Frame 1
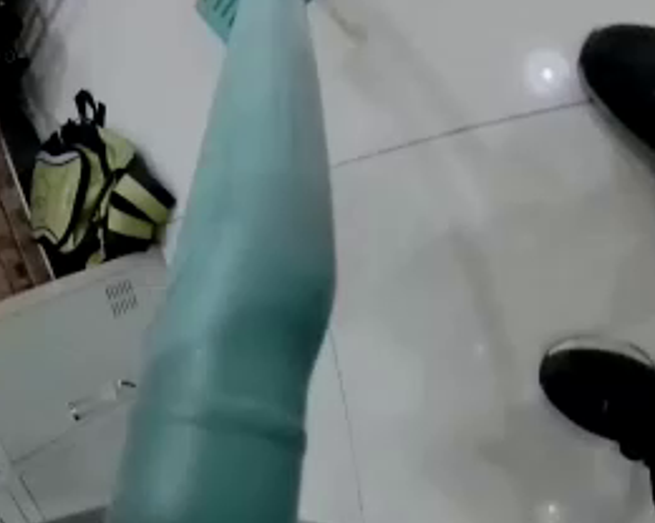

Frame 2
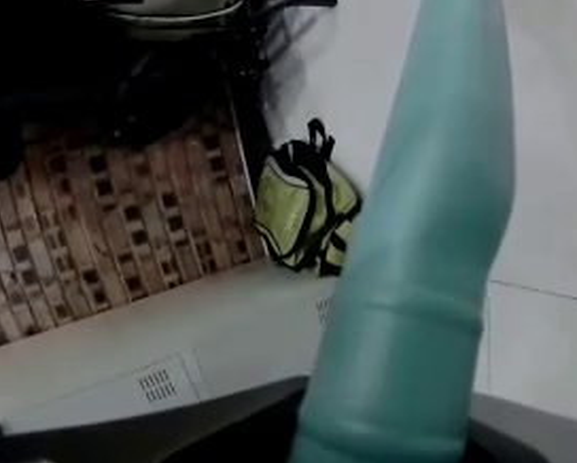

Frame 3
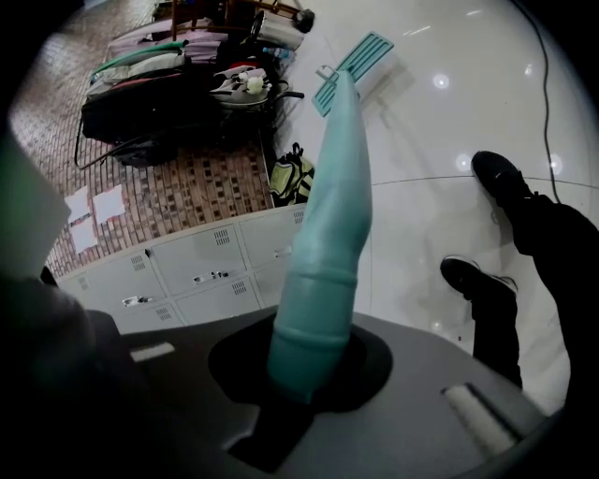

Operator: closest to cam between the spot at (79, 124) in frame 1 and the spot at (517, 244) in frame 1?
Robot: The spot at (517, 244) in frame 1.
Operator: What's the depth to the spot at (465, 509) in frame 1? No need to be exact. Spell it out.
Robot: Fifty-three centimetres.
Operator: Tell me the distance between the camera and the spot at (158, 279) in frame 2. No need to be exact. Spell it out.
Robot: One hundred one centimetres.
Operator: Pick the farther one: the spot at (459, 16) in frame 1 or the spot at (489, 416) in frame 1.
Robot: The spot at (489, 416) in frame 1.
